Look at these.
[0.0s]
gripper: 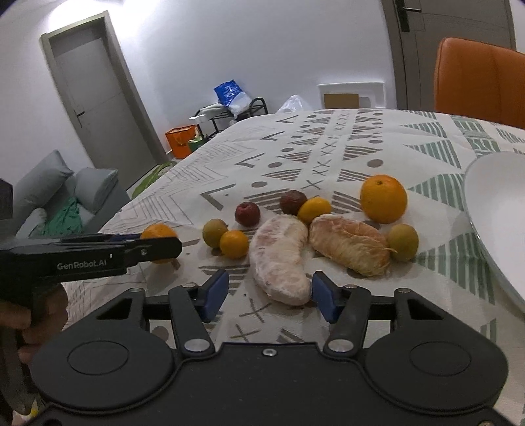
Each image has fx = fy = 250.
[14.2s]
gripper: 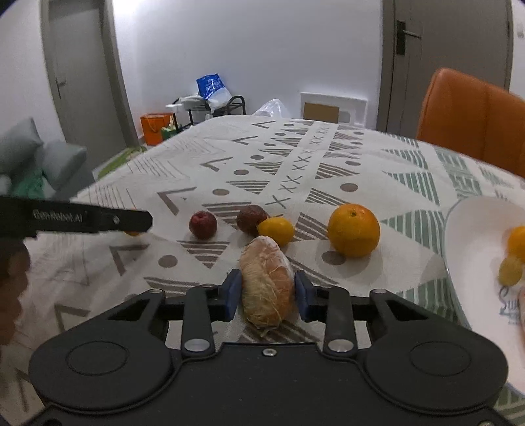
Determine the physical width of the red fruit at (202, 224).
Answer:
~1.0in.
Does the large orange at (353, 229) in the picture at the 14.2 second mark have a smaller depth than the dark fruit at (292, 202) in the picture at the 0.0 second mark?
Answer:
Yes.
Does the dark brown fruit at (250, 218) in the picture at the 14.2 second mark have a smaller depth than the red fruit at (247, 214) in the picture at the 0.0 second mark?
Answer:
Yes.
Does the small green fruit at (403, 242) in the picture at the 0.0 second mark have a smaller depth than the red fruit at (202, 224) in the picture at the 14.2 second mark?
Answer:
Yes.
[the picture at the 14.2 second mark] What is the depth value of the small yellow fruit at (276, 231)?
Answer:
~7.4in.
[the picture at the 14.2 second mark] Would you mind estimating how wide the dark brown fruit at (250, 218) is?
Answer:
~0.8in.
